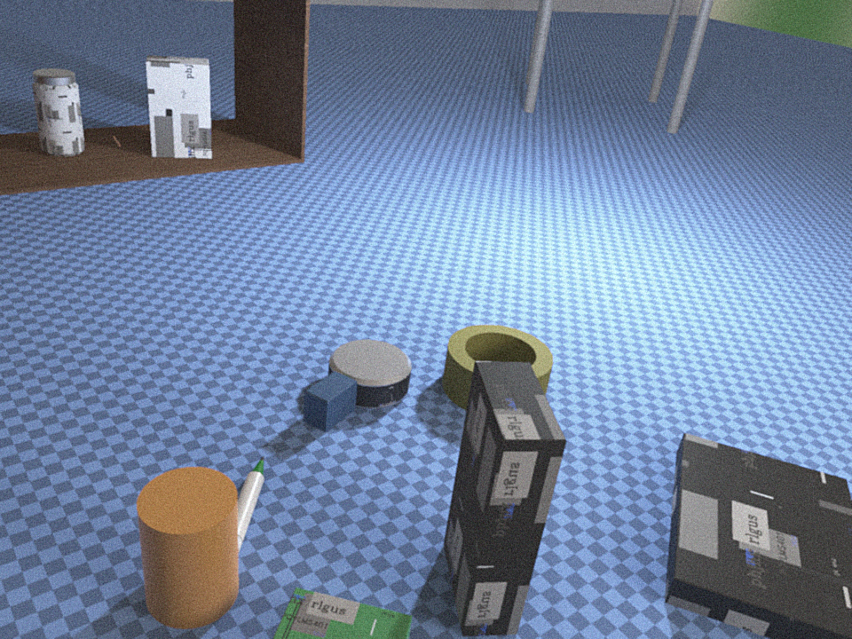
The straight-line distance between the cylinder near <189, 546> and the box near <500, 495> is 20 cm.
Looking at the box near <500, 495> and the marker near <248, 499>, the camera sits closer to the box.
Looking at the surface at <347, 344> and the cylinder near <189, 546>, the camera sits closer to the cylinder near <189, 546>.
